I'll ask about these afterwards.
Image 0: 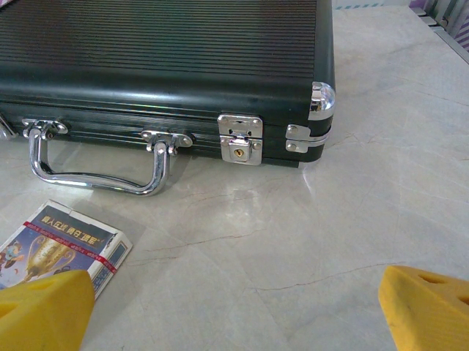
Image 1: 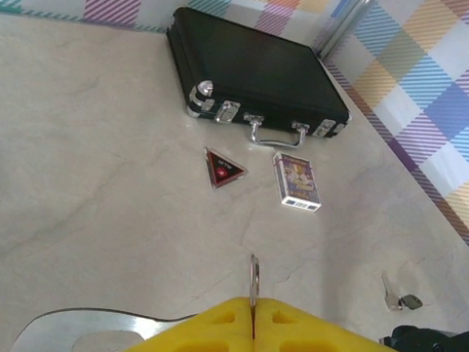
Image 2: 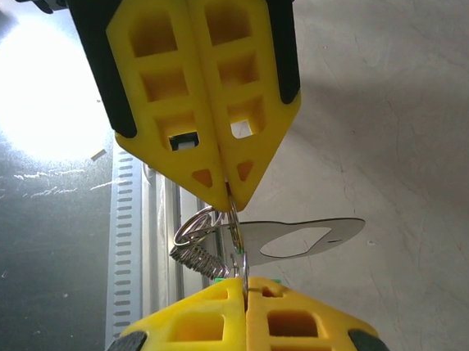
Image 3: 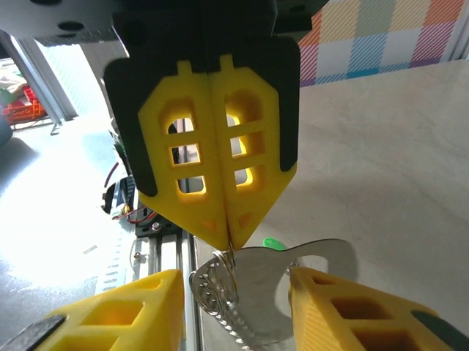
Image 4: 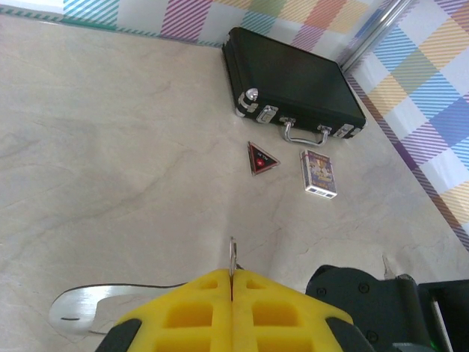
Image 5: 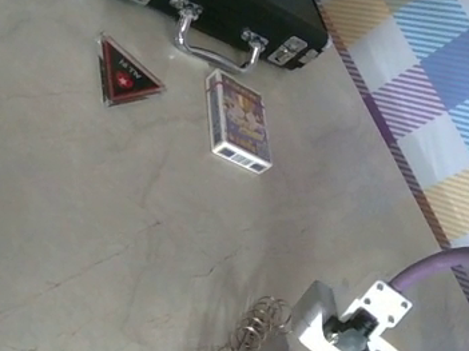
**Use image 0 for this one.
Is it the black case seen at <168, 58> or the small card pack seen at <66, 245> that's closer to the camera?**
small card pack

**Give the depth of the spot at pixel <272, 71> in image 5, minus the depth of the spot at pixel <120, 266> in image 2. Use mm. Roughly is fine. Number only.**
237

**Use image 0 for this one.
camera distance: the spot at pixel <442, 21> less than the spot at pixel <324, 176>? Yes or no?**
no

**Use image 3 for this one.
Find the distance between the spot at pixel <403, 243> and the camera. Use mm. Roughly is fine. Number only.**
380

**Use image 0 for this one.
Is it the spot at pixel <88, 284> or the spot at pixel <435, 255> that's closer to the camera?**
spot at pixel <88, 284>

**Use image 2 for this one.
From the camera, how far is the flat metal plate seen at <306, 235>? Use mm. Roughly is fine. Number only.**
360

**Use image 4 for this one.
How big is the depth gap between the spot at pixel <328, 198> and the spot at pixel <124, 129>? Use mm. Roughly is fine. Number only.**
119

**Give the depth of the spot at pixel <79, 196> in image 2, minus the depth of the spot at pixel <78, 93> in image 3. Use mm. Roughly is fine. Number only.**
-270

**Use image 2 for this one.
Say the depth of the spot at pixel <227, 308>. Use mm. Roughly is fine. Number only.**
73

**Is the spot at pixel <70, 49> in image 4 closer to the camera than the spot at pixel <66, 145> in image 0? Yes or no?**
no

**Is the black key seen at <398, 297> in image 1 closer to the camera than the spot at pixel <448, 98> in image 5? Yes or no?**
yes

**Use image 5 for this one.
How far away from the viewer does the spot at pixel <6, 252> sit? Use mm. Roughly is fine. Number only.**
282

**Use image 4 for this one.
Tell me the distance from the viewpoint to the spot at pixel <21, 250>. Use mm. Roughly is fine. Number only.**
290

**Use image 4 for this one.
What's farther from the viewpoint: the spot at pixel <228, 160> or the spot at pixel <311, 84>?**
spot at pixel <311, 84>

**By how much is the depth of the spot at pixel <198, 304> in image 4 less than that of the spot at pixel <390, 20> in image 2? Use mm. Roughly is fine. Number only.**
380

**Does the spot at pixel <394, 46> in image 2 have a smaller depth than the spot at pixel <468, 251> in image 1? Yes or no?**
yes

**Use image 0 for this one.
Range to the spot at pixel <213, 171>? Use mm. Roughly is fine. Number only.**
209

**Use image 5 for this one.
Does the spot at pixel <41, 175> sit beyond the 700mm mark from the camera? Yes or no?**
no

